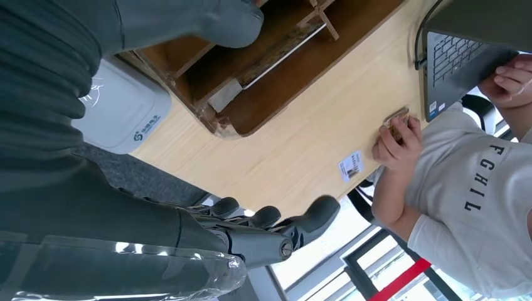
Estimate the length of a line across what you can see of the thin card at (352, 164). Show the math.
Real size: about 5.4 cm
Endpoints: (341, 173), (361, 158)
Size in the image = sqrt((361 - 341)^2 + (173 - 158)^2) = 25 px
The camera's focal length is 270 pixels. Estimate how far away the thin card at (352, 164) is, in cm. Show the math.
Distance from the camera = focal length * real size / size in the image = 270 * 5.4 / 25 = 58.3 cm
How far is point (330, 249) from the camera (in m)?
3.194
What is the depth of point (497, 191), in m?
0.669
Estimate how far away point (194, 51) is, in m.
0.172
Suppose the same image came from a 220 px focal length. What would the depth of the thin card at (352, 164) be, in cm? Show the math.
Distance from the camera = focal length * real size / size in the image = 220 * 5.4 / 25 = 47.5 cm
